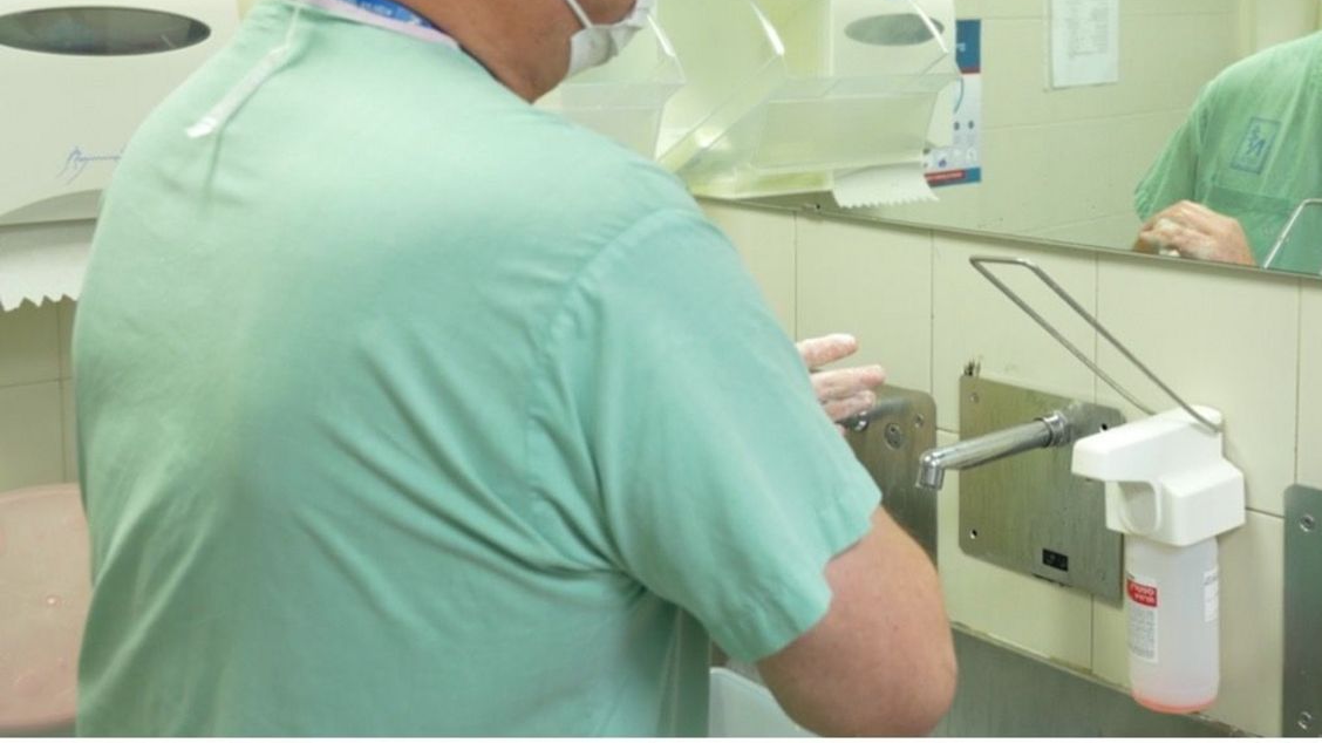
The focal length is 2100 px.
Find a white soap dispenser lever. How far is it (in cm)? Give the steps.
Location: (1156, 520)
Edge pixels: (1041, 267), (1210, 703)
Size in the image = sqrt((1210 - 1041)**2 + (703 - 267)**2) = 468 px
Actual size ~ 35.1 cm
Depth = focal length * actual size / size in the image = 2100 * 35.1 / 468 = 157.5 cm
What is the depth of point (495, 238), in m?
1.043
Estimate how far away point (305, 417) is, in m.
1.047
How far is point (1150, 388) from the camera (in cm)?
166.6
